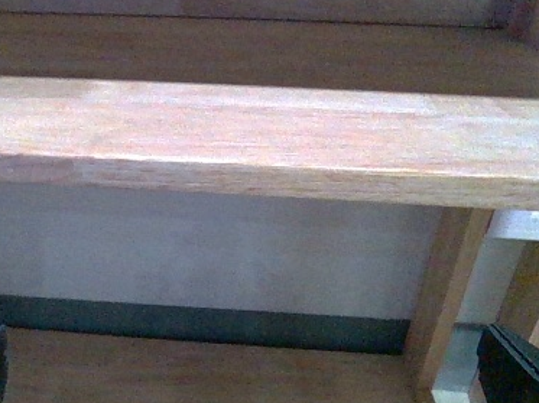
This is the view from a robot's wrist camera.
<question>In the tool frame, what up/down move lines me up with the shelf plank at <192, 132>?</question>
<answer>4.2 centimeters down</answer>
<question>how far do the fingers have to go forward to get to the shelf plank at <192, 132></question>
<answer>20.5 centimeters</answer>
